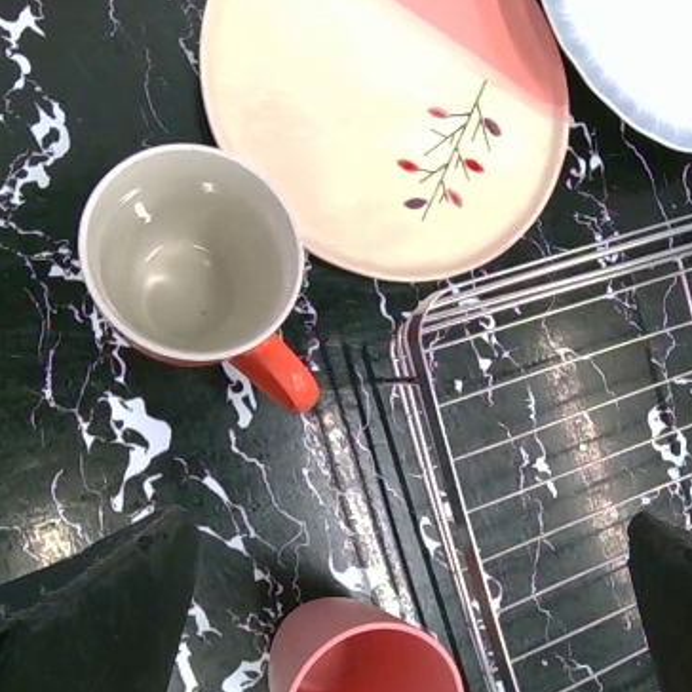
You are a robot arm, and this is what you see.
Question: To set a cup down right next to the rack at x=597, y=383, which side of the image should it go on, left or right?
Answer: right

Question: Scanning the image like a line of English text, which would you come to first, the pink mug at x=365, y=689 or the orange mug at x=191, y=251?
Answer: the orange mug

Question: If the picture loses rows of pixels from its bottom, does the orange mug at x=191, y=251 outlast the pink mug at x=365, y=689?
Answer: yes

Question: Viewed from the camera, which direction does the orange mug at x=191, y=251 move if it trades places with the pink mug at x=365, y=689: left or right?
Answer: right

